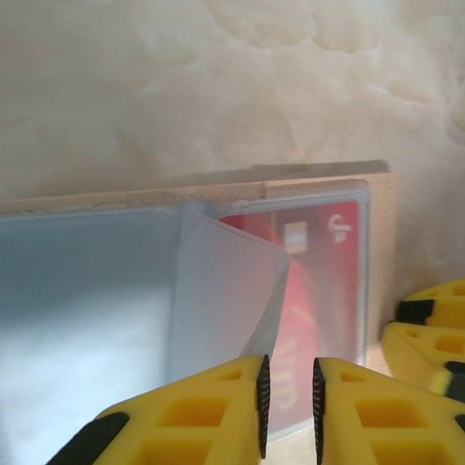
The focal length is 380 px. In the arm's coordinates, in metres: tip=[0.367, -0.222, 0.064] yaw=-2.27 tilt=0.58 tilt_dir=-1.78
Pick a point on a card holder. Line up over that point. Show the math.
Card holder: at (111, 304)
Where the gripper would land: (229, 315)
Gap right in the image ≈ -0.035 m
Gap up in the image ≈ 0.009 m
Image right, in the arm's axes = (cos(yaw), sin(yaw)) = (cos(-2.27), sin(-2.27)) = (-0.644, -0.765)
Image up, in the arm's axes = (-sin(yaw), cos(yaw)) = (0.765, -0.644)
Move = gap right × image right + gap up × image up = -0.035 × (-0.644, -0.765) + 0.009 × (0.765, -0.644) = (0.029, 0.021) m
New position = tip + move = (0.367, -0.222) + (0.029, 0.021) = (0.396, -0.201) m
Distance to move = √(0.029² + 0.021²) = 0.036 m
Lined up before the move (within 0.02 m)? 0.036 ≥ 0.02, so no
